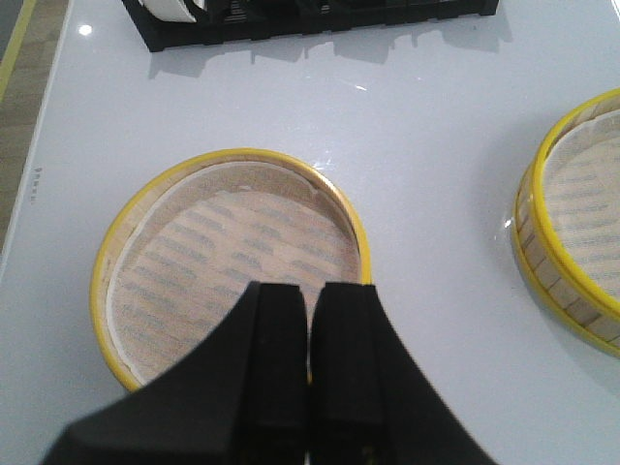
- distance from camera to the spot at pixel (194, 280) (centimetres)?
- About 41.1 cm from the camera.
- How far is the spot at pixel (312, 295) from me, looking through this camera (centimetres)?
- I'd say 38.7 cm.
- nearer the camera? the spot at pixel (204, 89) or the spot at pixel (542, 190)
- The spot at pixel (542, 190), it seems.
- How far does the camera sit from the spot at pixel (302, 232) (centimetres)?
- 41.2 cm, roughly.
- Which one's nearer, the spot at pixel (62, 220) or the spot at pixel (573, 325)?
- Pretty sure it's the spot at pixel (573, 325).
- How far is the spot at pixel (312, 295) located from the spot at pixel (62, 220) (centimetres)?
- Around 27.6 cm.
